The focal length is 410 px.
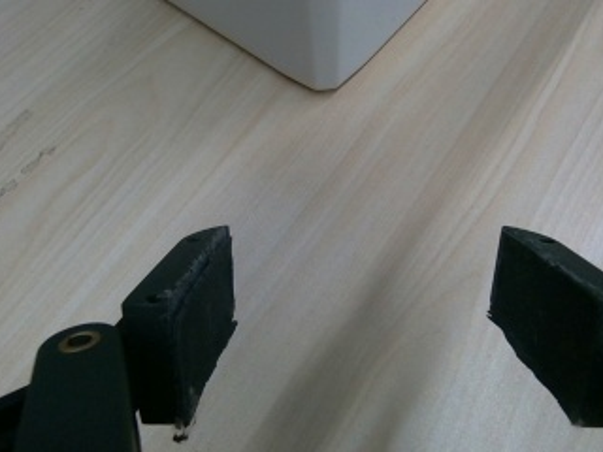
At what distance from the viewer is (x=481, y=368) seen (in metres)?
0.15

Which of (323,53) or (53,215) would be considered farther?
(53,215)

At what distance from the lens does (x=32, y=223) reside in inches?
7.49

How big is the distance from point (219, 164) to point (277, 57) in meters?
0.06

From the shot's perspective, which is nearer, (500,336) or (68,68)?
(500,336)

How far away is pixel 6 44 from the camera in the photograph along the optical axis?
229 millimetres

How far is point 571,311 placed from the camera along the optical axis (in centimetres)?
7.1

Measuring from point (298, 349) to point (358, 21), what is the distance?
0.13m

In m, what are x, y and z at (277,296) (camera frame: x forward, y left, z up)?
(0.169, 0.009, -0.029)

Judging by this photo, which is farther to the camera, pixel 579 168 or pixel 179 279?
pixel 579 168

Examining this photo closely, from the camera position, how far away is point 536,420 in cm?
14.7

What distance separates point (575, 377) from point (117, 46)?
0.24 m

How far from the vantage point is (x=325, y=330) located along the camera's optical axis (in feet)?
0.54

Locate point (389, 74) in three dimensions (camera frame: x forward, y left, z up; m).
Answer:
(0.202, -0.044, 0.076)

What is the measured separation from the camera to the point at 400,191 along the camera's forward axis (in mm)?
180

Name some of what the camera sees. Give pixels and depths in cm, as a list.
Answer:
- box (311,38): 16.2 cm

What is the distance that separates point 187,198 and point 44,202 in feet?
0.22

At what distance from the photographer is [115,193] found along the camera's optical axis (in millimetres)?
192
